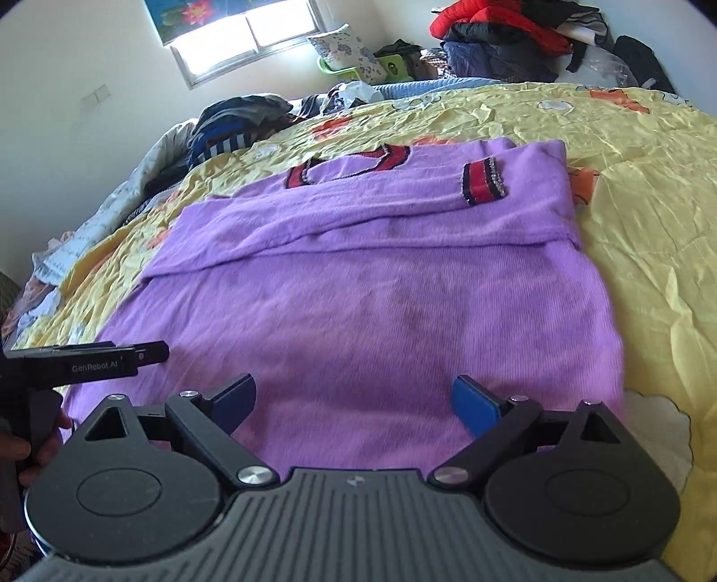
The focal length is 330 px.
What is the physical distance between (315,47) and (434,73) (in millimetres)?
933

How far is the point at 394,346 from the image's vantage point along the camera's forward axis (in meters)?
0.18

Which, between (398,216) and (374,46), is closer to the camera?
(398,216)

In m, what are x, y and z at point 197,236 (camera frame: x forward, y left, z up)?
(0.376, 0.195, 0.080)

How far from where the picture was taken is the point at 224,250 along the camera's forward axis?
323 mm

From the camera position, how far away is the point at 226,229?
1.145 ft

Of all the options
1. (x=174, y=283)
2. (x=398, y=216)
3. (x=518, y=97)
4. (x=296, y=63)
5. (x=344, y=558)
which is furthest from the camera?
(x=296, y=63)

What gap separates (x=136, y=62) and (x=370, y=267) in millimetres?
2303

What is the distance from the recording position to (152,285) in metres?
0.35

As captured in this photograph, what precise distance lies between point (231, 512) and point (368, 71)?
2371mm

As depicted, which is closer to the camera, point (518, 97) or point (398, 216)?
point (398, 216)

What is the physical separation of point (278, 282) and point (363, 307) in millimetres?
90

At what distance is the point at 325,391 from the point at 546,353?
11.5cm

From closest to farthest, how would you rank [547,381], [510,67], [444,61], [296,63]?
[547,381] < [510,67] < [444,61] < [296,63]

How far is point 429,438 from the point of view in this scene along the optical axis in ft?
0.44

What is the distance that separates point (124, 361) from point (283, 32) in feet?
8.52

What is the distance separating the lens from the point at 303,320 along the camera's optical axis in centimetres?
21.7

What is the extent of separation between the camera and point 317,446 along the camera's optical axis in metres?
0.15

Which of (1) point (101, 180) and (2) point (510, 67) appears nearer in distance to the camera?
(2) point (510, 67)

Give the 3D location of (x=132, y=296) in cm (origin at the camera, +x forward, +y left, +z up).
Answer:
(34.7, 27.5, 0.5)

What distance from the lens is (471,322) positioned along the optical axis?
0.563ft

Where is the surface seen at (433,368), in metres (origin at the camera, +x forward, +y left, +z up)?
(0.159, -0.039, -0.033)

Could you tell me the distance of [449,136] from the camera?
393mm
